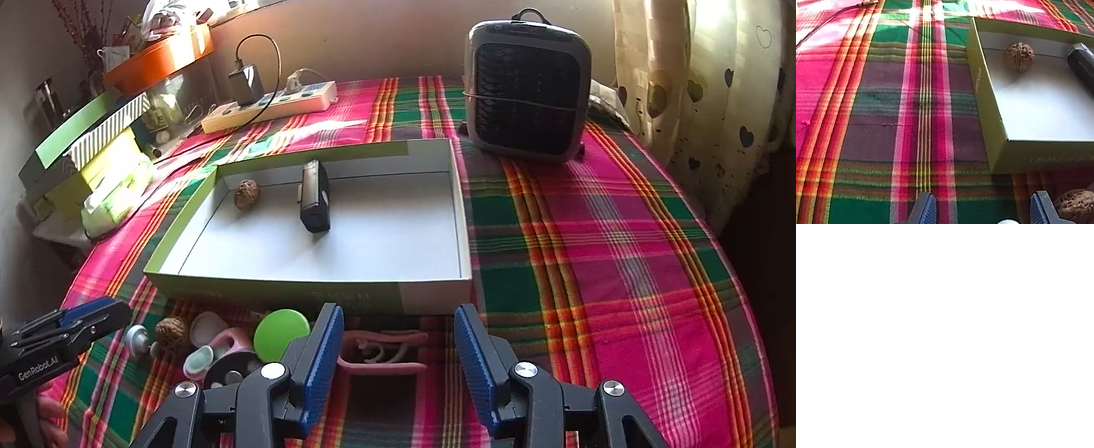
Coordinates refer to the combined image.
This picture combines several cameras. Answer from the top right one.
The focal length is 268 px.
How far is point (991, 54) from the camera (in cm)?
25.6
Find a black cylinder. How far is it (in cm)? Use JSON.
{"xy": [1093, 79], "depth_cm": 23.9}
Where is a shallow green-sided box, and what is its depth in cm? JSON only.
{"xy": [1082, 159], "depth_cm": 17.1}
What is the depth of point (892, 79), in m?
0.21
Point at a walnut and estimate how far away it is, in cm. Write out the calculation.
Pixel: (1018, 57)
Endpoints: (1003, 52), (1032, 61)
Apparent span = √((1032 - 1003)² + (61 - 52)²) = 30 px
True span ≈ 2.7 cm
Distance = focal length × true span / apparent span = 268 × 2.7 / 30 = 24.1 cm
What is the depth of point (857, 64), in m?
0.21
